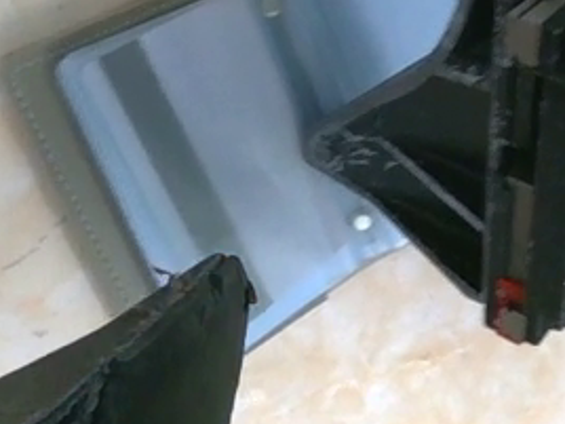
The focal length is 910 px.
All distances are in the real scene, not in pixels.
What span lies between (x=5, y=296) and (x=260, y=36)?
0.313 feet

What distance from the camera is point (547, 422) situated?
1.135ft

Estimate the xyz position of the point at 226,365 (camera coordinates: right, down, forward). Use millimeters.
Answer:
(-8, 23, 140)

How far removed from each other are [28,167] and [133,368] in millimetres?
156

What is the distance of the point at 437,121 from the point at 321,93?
0.06 m

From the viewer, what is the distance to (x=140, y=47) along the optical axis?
25.5 centimetres

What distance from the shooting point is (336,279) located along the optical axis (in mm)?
291

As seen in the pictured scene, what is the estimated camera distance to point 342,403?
0.986 feet

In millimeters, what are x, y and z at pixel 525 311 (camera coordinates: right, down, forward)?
(55, 23, 202)

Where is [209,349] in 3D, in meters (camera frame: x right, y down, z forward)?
(-0.009, 0.019, 0.131)

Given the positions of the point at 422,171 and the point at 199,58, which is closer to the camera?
the point at 422,171

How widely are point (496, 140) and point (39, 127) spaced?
122mm

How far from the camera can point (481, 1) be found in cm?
18.1

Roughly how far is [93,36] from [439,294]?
14.3 cm

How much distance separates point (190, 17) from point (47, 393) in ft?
0.58

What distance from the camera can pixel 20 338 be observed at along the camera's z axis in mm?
251

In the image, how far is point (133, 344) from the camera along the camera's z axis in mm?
109

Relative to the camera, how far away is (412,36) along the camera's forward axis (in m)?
0.29

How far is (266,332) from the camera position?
281mm
